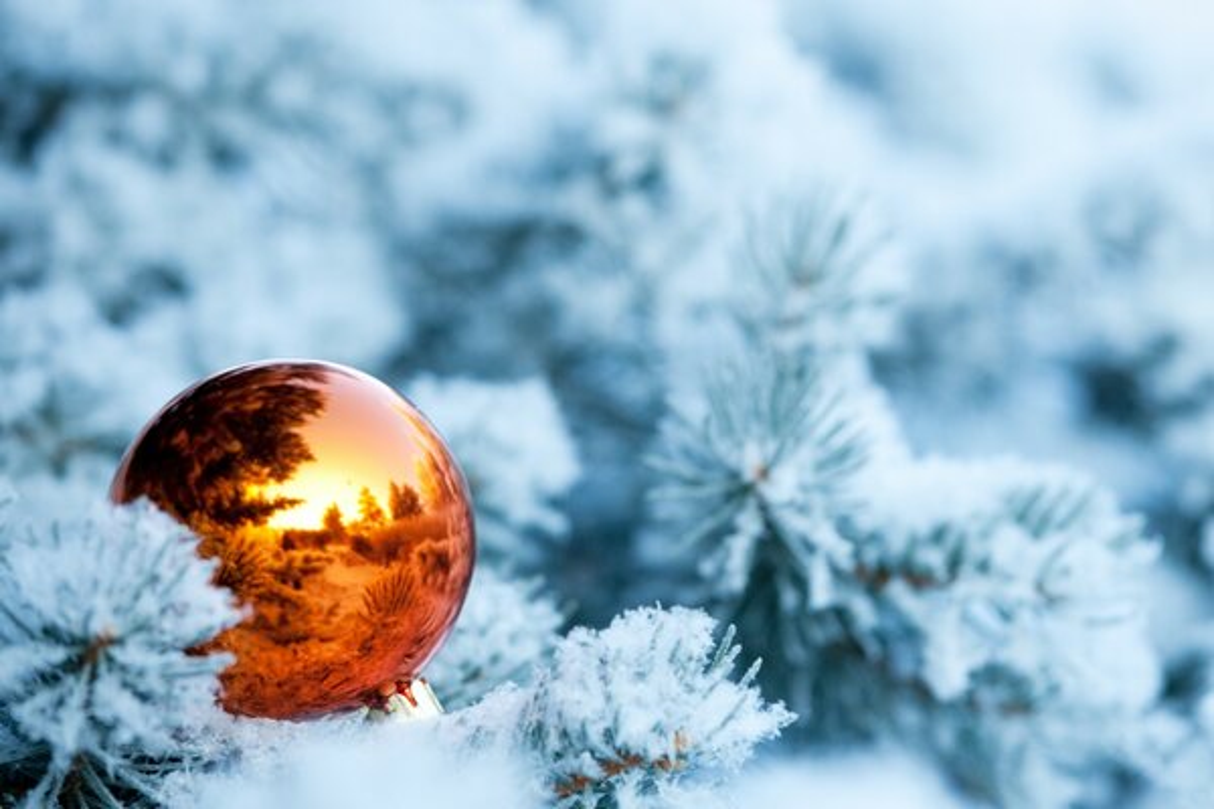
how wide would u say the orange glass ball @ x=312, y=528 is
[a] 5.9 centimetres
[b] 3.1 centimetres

a

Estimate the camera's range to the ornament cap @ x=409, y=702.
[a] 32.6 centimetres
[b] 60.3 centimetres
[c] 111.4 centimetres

a

